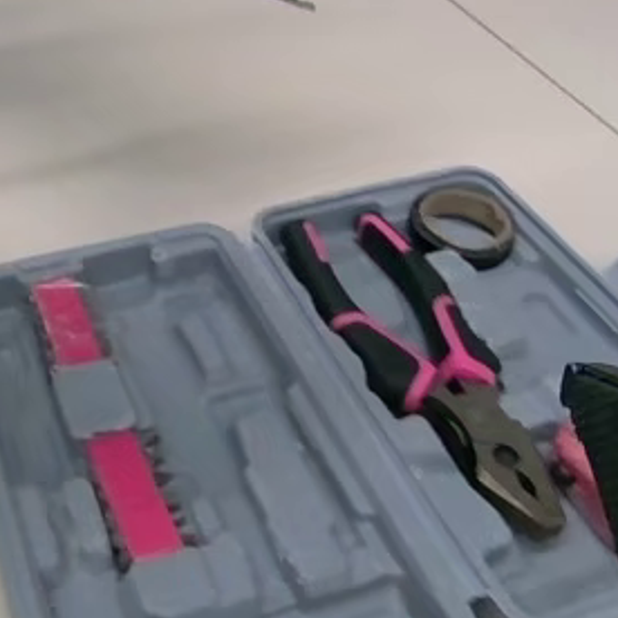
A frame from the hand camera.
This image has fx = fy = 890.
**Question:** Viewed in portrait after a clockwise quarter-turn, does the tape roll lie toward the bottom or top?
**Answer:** Bottom

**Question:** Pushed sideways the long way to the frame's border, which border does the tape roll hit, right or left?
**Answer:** Left

